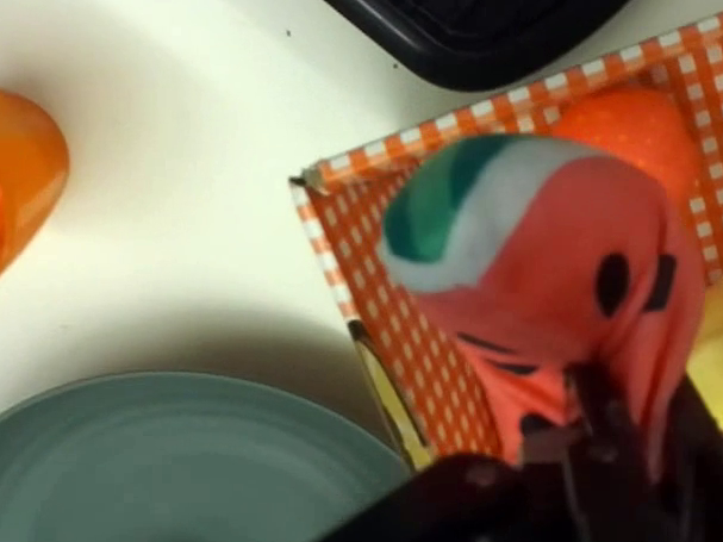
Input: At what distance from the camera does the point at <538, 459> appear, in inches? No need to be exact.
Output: Approximately 5 inches
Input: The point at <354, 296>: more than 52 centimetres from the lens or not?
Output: Nope
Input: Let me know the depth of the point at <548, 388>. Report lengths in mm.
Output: Approximately 145 millimetres
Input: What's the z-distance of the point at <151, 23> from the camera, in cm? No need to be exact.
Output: Approximately 34 centimetres
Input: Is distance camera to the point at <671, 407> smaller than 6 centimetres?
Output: Nope
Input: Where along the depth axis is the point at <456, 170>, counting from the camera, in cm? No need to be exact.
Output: Approximately 14 centimetres
